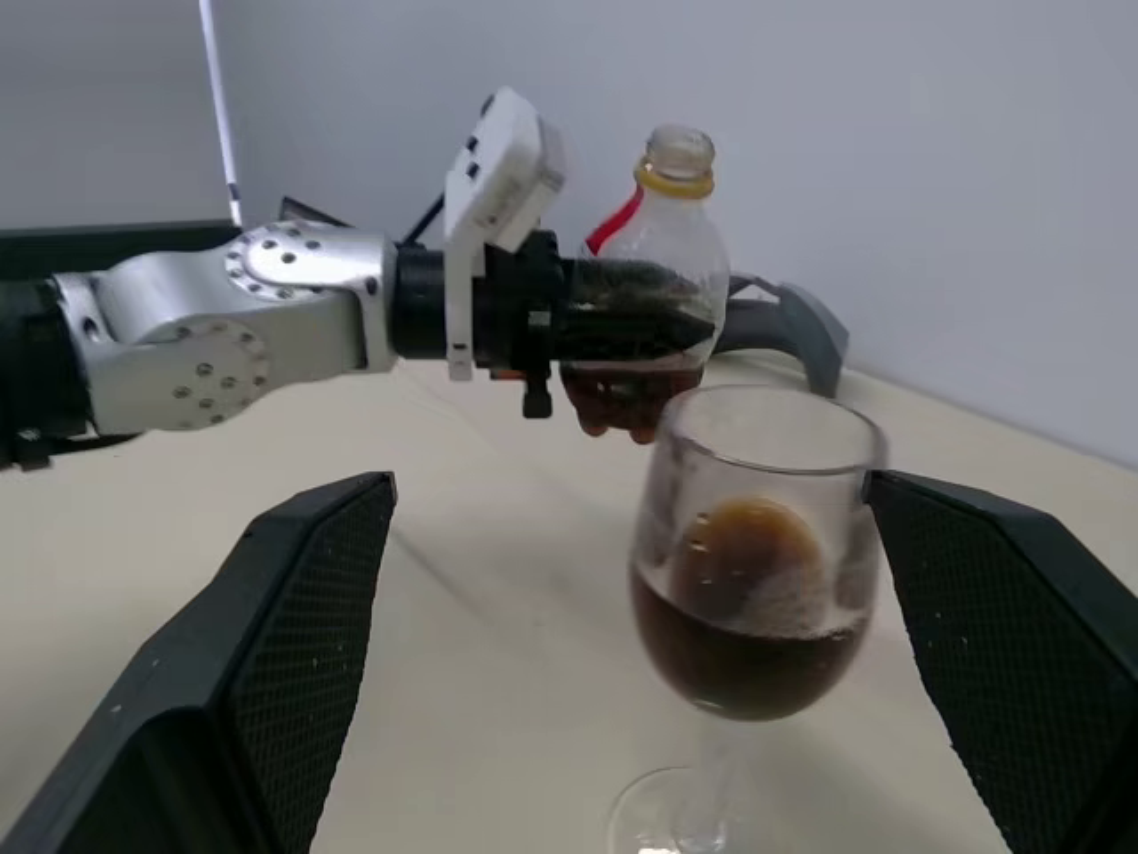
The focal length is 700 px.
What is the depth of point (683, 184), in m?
0.263
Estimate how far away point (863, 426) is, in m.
0.181
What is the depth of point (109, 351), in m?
0.244
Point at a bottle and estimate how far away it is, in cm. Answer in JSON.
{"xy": [662, 226], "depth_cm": 27.3}
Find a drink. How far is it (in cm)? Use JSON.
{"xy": [749, 636], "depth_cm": 17.0}
